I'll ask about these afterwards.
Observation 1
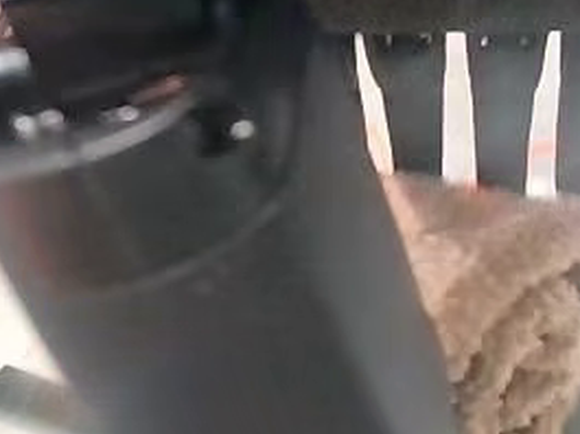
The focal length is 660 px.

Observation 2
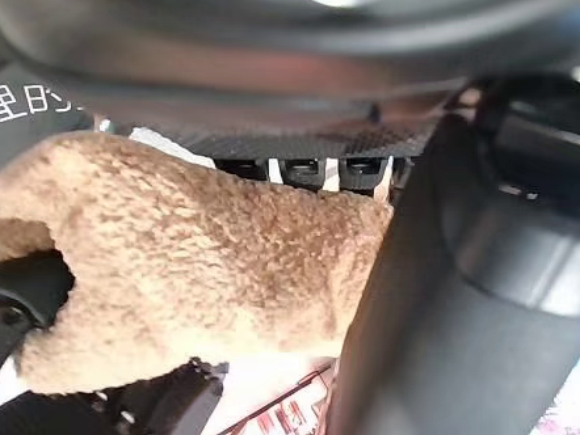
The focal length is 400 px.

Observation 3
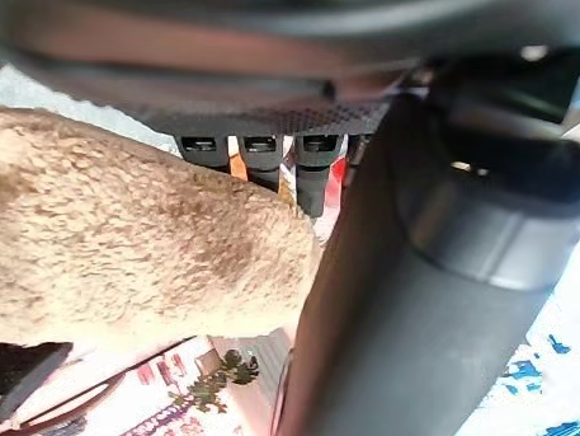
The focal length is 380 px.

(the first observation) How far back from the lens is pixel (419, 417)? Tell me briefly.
Depth: 0.074 m.
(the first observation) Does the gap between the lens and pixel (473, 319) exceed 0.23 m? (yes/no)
no
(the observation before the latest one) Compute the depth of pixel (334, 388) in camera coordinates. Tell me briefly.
Close to 0.085 m.
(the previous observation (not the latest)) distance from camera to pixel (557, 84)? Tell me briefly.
0.053 m.
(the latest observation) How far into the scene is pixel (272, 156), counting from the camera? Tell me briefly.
Depth: 0.121 m.
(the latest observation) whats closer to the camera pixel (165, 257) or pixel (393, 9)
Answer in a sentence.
Pretty sure it's pixel (393, 9).
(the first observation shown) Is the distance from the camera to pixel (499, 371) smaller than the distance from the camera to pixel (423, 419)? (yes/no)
no
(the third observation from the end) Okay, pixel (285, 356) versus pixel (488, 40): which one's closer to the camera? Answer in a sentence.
Pretty sure it's pixel (285, 356).
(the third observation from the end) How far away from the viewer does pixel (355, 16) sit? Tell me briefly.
Approximately 0.065 m.
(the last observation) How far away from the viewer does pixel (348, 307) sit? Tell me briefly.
Close to 0.089 m.
